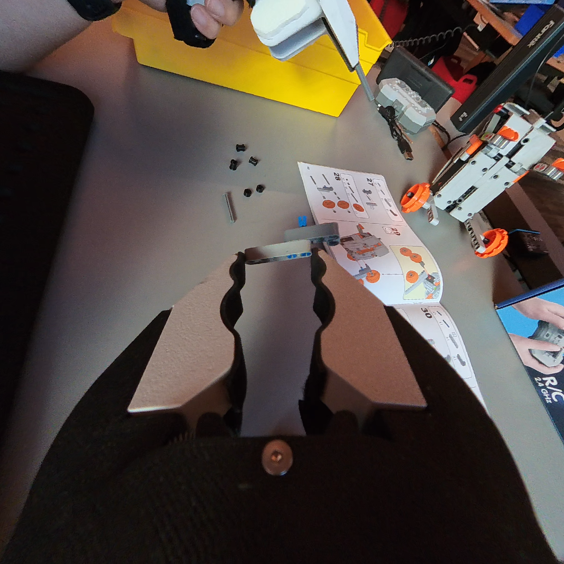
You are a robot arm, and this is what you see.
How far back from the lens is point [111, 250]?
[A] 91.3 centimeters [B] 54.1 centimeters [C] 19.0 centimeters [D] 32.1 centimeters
C
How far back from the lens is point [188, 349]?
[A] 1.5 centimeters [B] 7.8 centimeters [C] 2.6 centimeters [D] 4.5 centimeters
B
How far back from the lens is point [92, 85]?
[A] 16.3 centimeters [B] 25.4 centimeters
B
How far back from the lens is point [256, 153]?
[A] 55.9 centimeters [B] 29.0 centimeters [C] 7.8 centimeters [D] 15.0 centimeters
B
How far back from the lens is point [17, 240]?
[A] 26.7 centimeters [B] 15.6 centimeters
B
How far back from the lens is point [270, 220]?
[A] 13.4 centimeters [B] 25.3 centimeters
B
